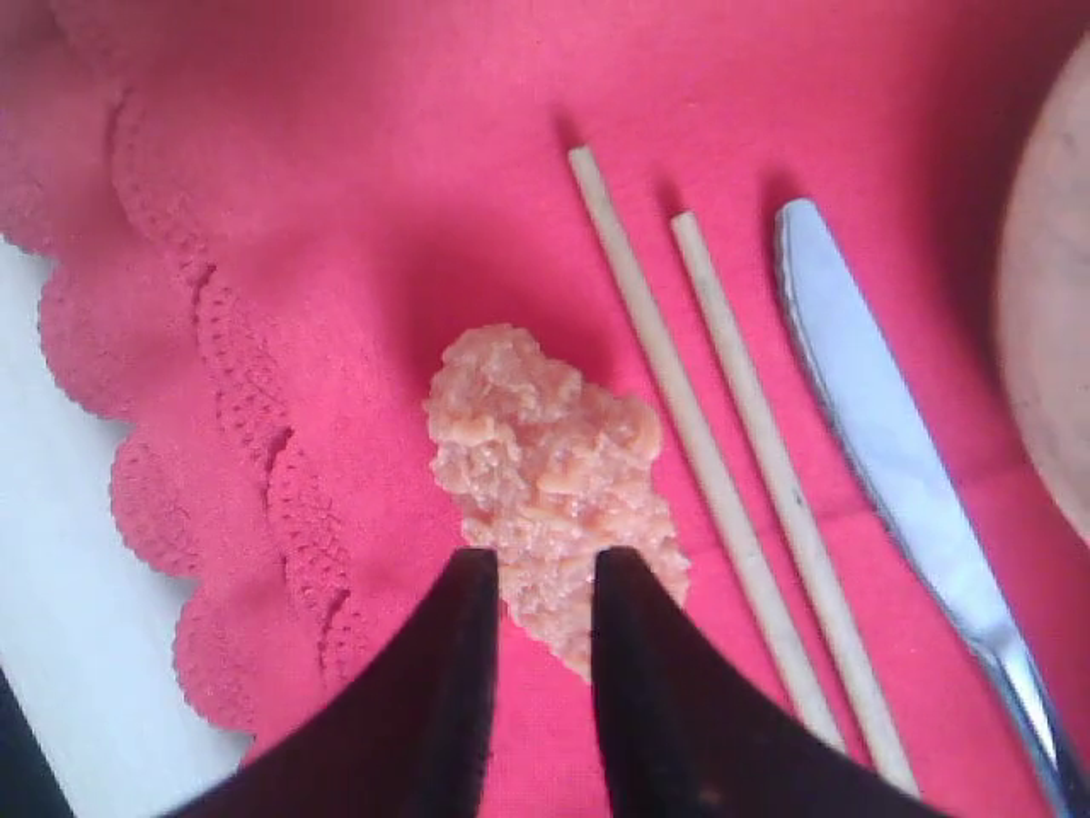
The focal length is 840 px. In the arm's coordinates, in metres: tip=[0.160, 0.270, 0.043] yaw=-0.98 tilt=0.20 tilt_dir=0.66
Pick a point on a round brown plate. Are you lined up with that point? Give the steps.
Round brown plate: pixel (1043, 316)
Going straight down, the gripper lands at: (539, 523)
Offset right in the picture ≈ 0.096 m
Offset up in the picture ≈ 0.038 m
Picture right, in the arm's axes = (cos(yaw), sin(yaw)) = (cos(-0.98), sin(-0.98)) = (0.557, -0.830)
Picture up, in the arm's axes = (-sin(yaw), cos(yaw)) = (0.830, 0.557)
Move = offset right × picture right + offset up × picture up = 0.096 × (0.557, -0.830) + 0.038 × (0.830, 0.557) = (0.085, -0.059) m
New position = tip + move = (0.160, 0.270) + (0.085, -0.059) = (0.245, 0.211) m
Distance to move = √(0.085² + (-0.059)²) = 0.103 m
Lined up (within 0.02 m)? 0.103 ≥ 0.02, so no
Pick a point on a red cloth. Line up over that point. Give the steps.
Red cloth: pixel (278, 195)
Going straight down, the gripper lands at: (539, 523)
Offset right in the picture ≈ -0.053 m
Offset up in the picture ≈ 0.058 m
Picture right, in the arm's axes = (cos(yaw), sin(yaw)) = (cos(-0.98), sin(-0.98)) = (0.557, -0.830)
Picture up, in the arm's axes = (-sin(yaw), cos(yaw)) = (0.830, 0.557)
Move = offset right × picture right + offset up × picture up = -0.053 × (0.557, -0.830) + 0.058 × (0.830, 0.557) = (0.019, 0.076) m
New position = tip + move = (0.160, 0.270) + (0.019, 0.076) = (0.179, 0.346) m
Distance to move = √(0.019² + 0.076²) = 0.078 m
Lined up before the move (within 0.02 m)? 0.078 ≥ 0.02, so no
